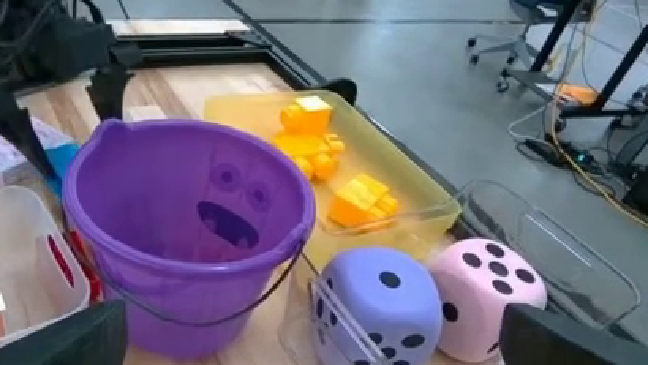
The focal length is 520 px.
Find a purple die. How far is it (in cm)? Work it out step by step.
Location: (383, 286)
Edges: (312, 315), (440, 315)
Size in the image = 440 - 312 = 128 px
Real size ≈ 9.4 cm
Distance from the camera = focal length * real size / size in the image = 520 * 9.4 / 128 = 38.2 cm
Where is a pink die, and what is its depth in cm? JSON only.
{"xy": [484, 277], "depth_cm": 41.6}
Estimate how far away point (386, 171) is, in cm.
59.8
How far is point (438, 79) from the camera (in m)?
3.363
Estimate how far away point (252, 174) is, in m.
0.414
